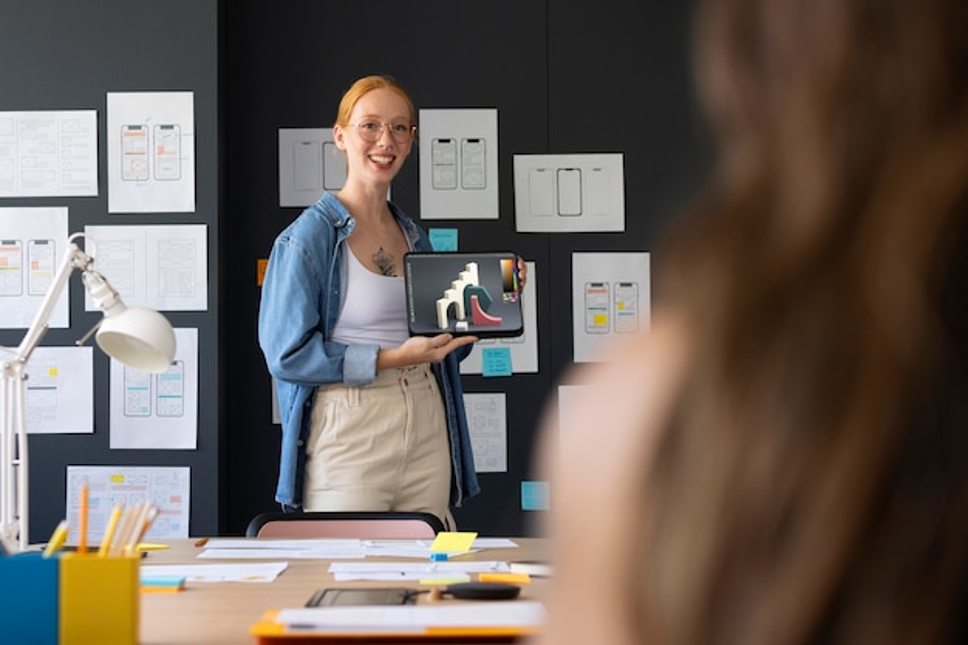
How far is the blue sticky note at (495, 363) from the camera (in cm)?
485.2
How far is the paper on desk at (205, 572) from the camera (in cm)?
214.5
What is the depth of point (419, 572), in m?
2.131
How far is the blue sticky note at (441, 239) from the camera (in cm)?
485.9
